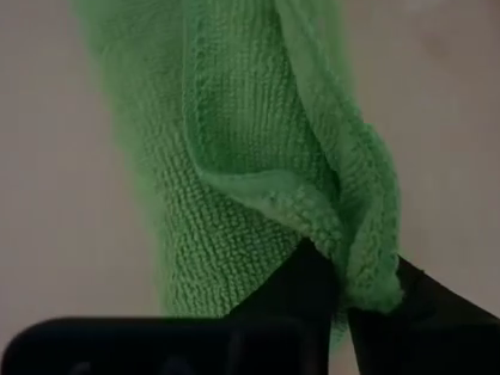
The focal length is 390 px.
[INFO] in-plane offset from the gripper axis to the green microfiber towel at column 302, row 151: 1.2 cm to the left / 2.4 cm up.
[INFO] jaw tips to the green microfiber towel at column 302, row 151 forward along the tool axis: 1.6 cm.
